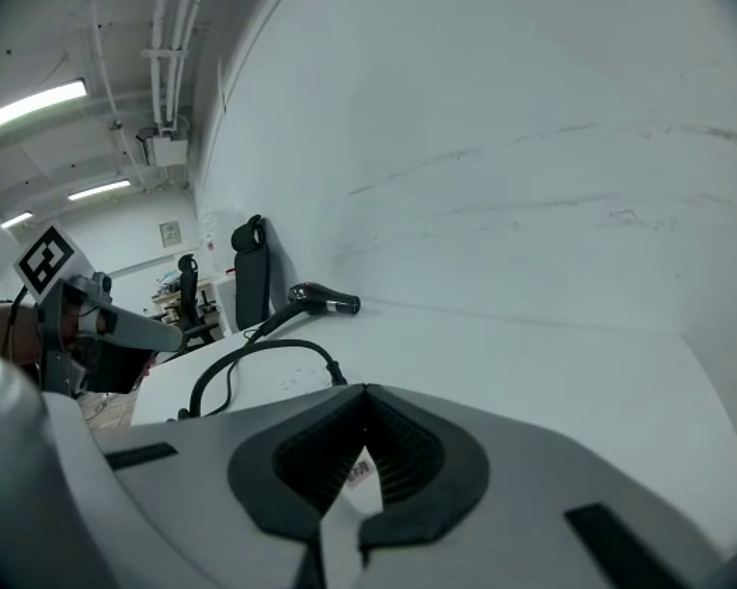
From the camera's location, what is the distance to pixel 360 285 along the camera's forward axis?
24.92 inches

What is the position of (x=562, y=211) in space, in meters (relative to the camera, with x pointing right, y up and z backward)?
(0.295, 0.124, -0.241)

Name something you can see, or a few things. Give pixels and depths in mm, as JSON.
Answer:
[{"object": "dryer", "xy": [322, 300], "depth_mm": 555}]

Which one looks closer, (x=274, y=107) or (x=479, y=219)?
(x=479, y=219)

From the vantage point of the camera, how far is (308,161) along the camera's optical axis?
2.042 feet

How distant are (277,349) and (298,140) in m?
0.69

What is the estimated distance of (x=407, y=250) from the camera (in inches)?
18.60

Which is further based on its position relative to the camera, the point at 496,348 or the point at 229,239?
the point at 229,239

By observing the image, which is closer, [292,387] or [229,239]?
[292,387]

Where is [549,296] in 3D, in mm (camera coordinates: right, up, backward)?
(304, -6, -294)

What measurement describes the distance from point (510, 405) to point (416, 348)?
0.17 meters

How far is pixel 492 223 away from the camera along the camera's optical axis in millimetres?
328

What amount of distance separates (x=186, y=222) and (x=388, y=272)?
5774 millimetres

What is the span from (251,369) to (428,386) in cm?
31.3

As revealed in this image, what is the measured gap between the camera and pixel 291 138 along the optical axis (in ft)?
2.12

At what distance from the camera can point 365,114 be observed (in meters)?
0.41

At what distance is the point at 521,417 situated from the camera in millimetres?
175

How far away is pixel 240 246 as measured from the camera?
1.08m
